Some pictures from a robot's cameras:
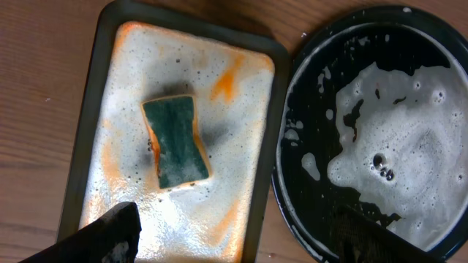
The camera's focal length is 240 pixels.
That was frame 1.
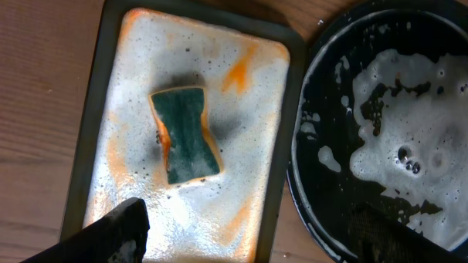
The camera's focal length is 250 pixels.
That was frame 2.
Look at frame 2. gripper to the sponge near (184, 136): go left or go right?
left

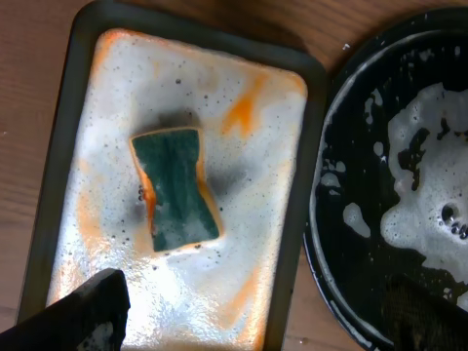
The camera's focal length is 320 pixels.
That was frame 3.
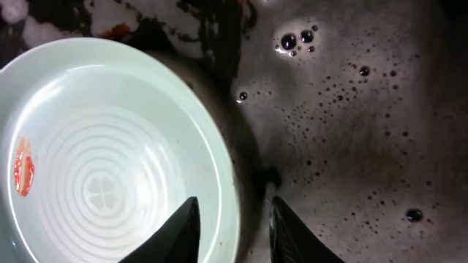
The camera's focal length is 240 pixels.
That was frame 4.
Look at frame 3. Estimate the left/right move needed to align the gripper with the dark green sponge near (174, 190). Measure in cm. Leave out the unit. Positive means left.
5.9

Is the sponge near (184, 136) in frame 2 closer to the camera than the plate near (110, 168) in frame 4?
No.

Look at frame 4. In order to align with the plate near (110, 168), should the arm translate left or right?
left

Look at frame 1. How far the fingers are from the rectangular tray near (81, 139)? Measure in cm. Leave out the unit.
21.1

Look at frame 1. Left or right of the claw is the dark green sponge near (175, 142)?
left

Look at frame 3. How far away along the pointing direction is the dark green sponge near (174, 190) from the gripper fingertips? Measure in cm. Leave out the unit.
13.5

